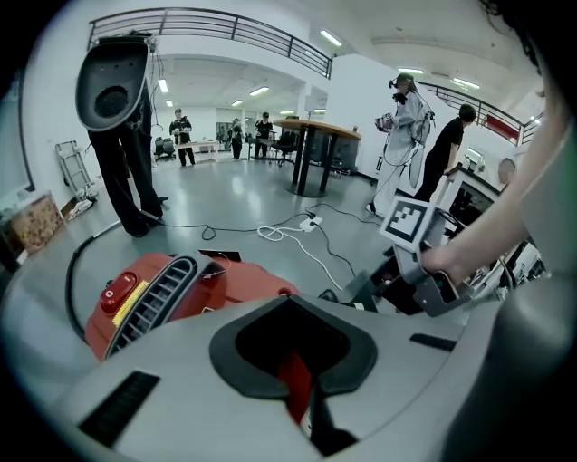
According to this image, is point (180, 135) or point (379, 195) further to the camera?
point (180, 135)

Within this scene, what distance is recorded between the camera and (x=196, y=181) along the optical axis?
61.31 inches

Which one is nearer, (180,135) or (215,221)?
(215,221)

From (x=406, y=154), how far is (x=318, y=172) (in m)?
1.939

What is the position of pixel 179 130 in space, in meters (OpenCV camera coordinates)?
(-2.532, -2.338, 2.268)

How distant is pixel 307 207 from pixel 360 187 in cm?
178.2

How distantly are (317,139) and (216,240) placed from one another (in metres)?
4.001

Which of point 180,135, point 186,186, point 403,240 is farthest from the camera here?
point 180,135

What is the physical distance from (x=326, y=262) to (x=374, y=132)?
392.3 cm

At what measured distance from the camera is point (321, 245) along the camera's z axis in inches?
33.56

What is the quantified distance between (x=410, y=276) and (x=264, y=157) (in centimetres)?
405.1

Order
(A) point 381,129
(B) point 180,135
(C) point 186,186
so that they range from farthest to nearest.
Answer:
(B) point 180,135 > (C) point 186,186 > (A) point 381,129

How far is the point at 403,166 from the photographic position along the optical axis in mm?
1183

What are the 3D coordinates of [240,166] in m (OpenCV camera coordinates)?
(-0.955, -1.293, 2.512)

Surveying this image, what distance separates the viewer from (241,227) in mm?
889

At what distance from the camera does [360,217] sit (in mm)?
1299

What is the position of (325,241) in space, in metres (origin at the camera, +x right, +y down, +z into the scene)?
(0.247, 0.070, 0.899)

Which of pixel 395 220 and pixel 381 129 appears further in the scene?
pixel 381 129

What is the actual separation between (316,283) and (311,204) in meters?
0.924

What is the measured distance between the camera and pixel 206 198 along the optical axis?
1.177 metres

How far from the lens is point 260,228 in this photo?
2.966ft

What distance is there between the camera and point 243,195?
1330mm

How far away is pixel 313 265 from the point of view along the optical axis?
710 mm
